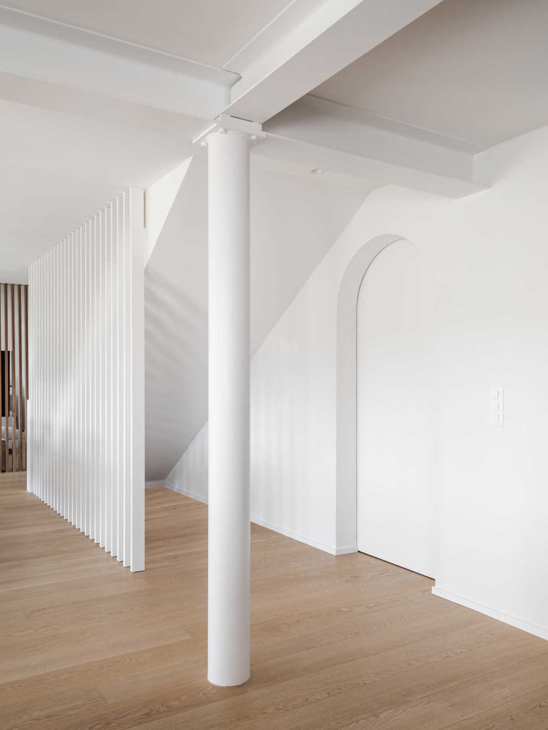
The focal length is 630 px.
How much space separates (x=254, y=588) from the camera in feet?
12.9

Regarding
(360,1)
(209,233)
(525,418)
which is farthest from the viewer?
(525,418)

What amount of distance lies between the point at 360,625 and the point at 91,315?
3.11 meters

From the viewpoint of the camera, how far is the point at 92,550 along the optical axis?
15.5ft

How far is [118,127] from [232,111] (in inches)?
30.5

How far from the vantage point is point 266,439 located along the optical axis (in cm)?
552

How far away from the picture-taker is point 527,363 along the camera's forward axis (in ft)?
10.9

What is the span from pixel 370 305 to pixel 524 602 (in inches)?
88.2

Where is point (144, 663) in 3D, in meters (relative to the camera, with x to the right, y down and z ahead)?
(-0.60, 1.39, 2.90)

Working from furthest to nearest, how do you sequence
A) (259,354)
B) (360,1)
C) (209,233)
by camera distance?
(259,354)
(209,233)
(360,1)

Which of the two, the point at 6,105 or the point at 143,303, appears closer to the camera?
the point at 6,105

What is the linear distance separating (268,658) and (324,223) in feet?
9.43

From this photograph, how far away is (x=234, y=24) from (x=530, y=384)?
7.41ft

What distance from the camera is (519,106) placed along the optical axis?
302 centimetres

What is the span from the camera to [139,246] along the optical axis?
4281 mm

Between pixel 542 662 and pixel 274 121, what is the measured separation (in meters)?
2.81

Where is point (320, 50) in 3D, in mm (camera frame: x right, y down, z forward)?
(161, -1086, 2160)

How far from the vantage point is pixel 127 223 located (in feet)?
14.1

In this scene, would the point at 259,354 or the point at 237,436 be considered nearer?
the point at 237,436

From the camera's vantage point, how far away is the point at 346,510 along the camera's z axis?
15.4 ft

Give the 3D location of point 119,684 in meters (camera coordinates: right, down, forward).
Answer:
(-0.67, 1.38, 2.71)

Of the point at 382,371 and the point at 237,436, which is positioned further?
the point at 382,371

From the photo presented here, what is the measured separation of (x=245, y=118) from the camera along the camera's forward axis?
9.06ft
